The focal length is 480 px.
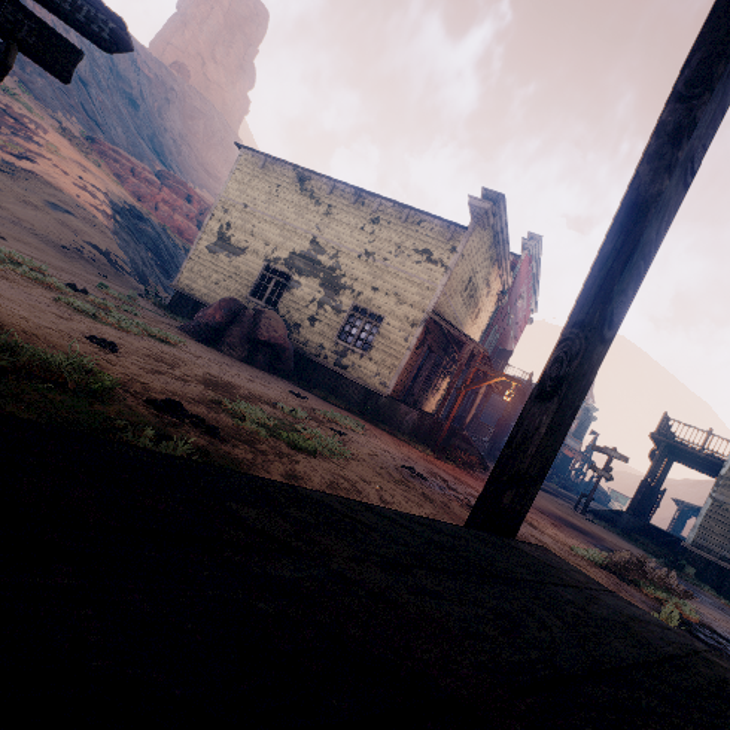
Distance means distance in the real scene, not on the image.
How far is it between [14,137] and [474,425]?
2968 centimetres

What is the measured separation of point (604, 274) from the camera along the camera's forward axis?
151cm

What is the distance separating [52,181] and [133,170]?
16.2 meters

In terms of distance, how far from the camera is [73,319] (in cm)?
785

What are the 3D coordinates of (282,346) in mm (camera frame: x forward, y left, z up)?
(15097, 2545, 559)

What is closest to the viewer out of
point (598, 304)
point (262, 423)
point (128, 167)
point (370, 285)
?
point (598, 304)

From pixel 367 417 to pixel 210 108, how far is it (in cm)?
8302

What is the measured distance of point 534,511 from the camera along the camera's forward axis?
1250 cm

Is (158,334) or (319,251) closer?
(158,334)

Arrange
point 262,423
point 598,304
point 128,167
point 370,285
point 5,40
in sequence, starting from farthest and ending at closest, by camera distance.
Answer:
1. point 128,167
2. point 370,285
3. point 262,423
4. point 5,40
5. point 598,304

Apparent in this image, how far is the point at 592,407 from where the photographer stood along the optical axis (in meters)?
47.8

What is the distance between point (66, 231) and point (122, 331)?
15981mm

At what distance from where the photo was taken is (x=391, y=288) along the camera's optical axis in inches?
651

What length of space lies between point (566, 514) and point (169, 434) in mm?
15992

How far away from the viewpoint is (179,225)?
4252 cm

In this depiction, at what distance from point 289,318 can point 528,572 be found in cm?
1694

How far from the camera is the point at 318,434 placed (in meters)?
7.56

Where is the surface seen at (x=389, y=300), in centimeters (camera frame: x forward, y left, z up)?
(1648, -88, 221)

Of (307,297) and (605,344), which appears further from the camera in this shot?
(307,297)

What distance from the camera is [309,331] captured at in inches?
680

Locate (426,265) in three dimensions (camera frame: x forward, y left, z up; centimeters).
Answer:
(1627, -213, 335)

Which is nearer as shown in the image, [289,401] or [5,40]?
[5,40]

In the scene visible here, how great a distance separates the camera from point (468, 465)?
47.6 feet
